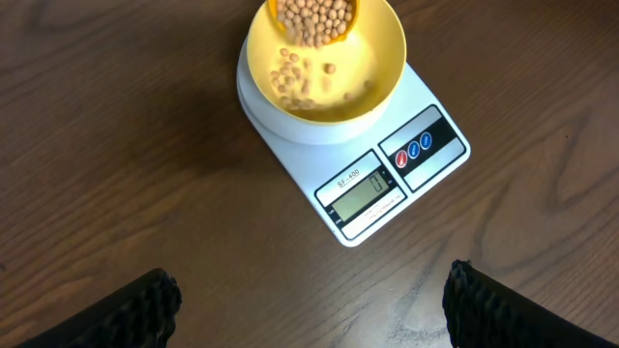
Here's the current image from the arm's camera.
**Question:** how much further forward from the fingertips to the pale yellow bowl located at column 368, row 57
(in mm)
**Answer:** 223 mm

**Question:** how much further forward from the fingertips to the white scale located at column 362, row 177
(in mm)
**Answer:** 182 mm

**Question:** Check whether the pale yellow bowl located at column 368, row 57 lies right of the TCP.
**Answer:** yep

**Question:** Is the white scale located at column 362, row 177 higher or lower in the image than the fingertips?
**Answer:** higher

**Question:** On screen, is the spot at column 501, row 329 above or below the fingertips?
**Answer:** below

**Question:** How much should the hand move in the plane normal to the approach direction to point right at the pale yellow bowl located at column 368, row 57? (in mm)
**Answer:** right: 50 mm / up: 43 mm

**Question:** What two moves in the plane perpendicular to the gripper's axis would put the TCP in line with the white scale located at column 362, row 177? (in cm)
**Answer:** right: 4.5 cm / down: 5.5 cm

